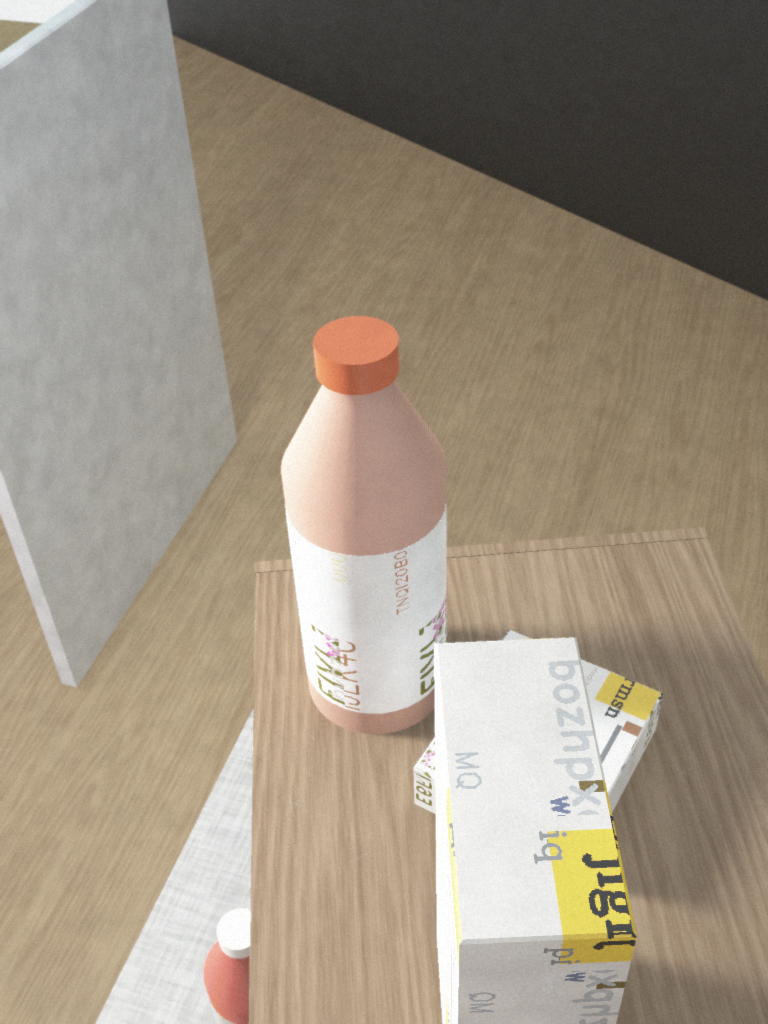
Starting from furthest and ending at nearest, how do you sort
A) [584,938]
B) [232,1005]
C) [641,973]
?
[232,1005] > [641,973] > [584,938]

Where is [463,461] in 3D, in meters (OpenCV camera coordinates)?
(0.200, -0.127, 2.861)

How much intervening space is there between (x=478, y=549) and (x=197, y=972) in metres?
0.570

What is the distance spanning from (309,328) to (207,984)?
8.721ft

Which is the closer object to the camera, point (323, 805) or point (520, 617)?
point (323, 805)

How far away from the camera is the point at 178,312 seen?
8.188 ft

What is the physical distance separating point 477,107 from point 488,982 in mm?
3898

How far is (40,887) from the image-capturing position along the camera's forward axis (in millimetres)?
2042

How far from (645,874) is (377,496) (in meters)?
0.187

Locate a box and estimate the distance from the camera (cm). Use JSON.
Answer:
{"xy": [525, 841], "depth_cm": 26.9}

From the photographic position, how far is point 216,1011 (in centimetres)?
82.4

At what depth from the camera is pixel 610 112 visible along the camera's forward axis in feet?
11.301

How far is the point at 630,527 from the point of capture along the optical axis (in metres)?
2.665

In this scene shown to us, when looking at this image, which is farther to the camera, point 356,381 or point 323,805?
point 323,805

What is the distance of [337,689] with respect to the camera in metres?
0.491

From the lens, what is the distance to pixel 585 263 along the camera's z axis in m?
3.533

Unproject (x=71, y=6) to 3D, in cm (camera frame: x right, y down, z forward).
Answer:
(-53.5, -86.6, 194.8)

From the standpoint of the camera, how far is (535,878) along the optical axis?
26.2 cm
